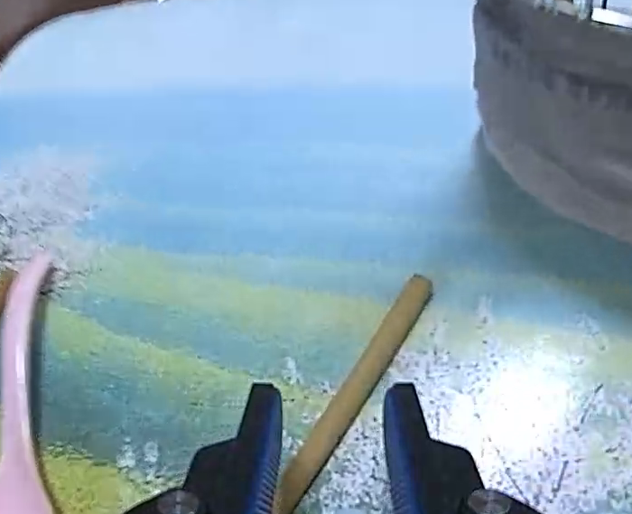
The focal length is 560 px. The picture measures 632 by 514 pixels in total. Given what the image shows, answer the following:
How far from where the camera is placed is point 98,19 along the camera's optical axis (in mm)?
331

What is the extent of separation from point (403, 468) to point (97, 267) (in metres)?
0.16

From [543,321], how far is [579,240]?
0.105ft

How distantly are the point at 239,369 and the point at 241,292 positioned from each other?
0.092 feet

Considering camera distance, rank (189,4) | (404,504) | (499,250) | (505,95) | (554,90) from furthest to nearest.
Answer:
1. (189,4)
2. (499,250)
3. (505,95)
4. (554,90)
5. (404,504)

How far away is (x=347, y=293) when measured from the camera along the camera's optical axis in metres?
0.18

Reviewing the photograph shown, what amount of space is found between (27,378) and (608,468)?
18.9 cm

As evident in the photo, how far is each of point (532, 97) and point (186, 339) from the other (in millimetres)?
131

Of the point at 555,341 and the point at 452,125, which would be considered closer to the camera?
the point at 555,341

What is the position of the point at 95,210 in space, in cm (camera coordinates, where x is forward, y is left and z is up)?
(22.7, 9.6, 2.0)

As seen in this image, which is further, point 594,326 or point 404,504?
point 594,326

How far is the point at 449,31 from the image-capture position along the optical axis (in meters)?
0.24

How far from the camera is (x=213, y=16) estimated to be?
0.29m

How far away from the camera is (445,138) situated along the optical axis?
0.664 ft

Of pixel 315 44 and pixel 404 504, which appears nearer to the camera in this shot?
pixel 404 504

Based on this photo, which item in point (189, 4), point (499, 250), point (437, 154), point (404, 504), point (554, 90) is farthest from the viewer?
point (189, 4)

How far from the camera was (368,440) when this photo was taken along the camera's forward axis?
0.491ft

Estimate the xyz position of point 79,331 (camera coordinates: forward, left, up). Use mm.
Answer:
(195, 89, -28)

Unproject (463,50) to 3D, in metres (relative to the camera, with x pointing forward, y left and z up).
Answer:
(0.228, -0.065, 0.092)

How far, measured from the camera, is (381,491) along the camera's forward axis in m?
0.14

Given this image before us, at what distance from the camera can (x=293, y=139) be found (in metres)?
0.22

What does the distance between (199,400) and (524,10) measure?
14.6 centimetres

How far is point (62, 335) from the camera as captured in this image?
19.5 centimetres
